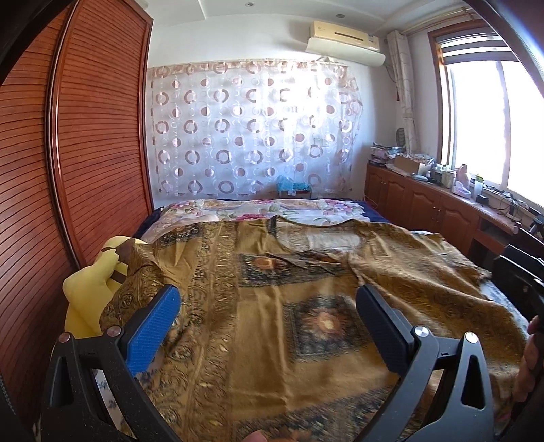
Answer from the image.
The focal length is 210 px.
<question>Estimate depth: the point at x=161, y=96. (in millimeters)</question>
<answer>~1582 mm</answer>
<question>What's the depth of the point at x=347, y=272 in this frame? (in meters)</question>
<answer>~0.314 m</answer>
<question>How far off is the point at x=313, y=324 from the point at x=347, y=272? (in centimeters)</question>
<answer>~12.2 cm</answer>
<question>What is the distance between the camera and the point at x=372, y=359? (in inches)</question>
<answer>~6.8 in</answer>
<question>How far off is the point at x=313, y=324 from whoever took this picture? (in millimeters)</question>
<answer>~226 mm</answer>
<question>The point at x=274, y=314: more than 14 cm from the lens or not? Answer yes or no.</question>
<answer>yes</answer>
